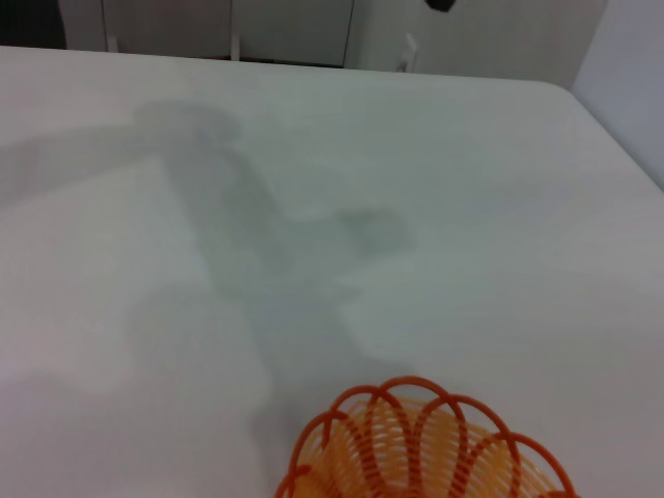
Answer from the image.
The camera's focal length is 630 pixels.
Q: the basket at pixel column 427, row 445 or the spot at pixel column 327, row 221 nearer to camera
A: The basket at pixel column 427, row 445 is in front.
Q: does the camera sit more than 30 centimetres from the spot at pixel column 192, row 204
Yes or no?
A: yes
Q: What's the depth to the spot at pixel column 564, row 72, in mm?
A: Maybe 783 millimetres.
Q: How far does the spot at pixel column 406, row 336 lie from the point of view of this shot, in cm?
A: The depth is 39 centimetres.
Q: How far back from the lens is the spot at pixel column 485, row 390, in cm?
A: About 37 centimetres.
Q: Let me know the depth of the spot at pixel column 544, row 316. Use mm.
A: About 424 millimetres from the camera.
